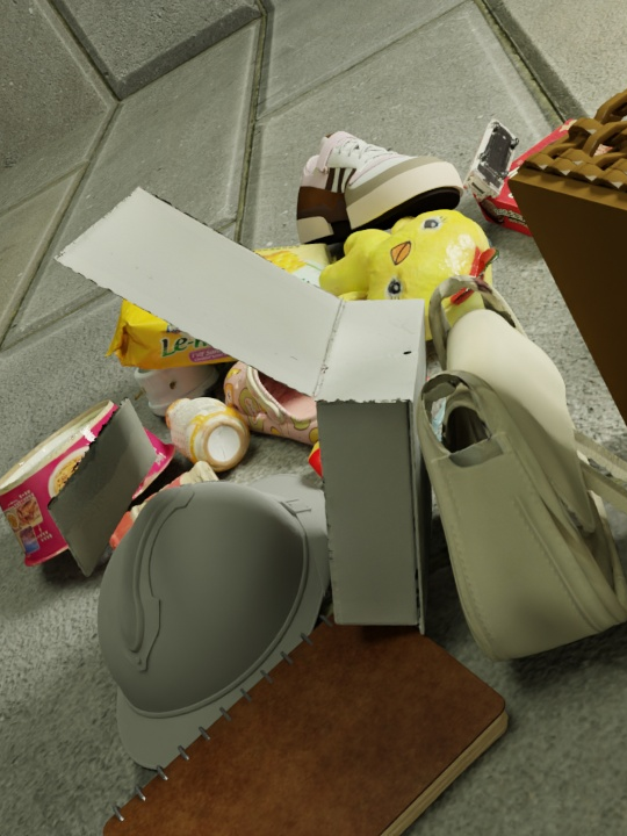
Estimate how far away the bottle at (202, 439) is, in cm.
100.9
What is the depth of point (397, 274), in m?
0.93
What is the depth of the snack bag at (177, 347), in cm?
110.6
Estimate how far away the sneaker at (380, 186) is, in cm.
112.9
